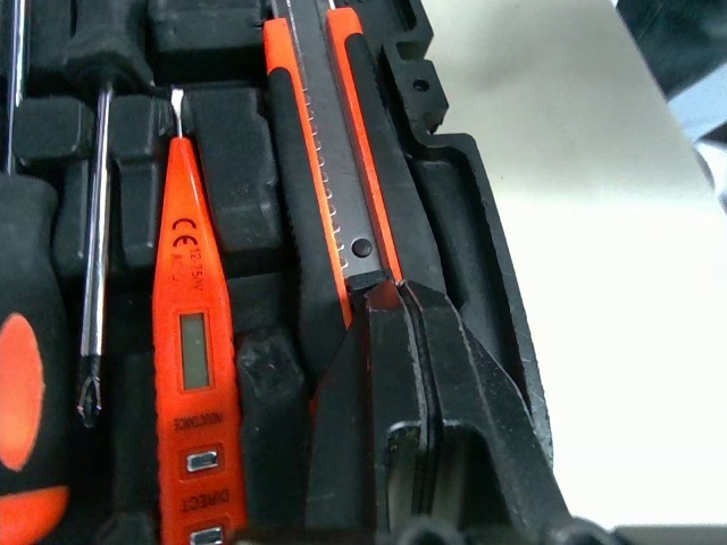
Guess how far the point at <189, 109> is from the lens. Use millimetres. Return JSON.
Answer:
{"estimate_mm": 123}
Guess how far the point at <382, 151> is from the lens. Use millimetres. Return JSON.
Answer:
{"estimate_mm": 122}
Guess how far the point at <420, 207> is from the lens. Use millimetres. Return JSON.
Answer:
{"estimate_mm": 117}
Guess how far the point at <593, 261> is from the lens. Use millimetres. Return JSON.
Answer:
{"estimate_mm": 153}
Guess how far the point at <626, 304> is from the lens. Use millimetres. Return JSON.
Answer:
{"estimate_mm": 149}
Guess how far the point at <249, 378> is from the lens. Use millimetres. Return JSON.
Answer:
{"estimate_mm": 97}
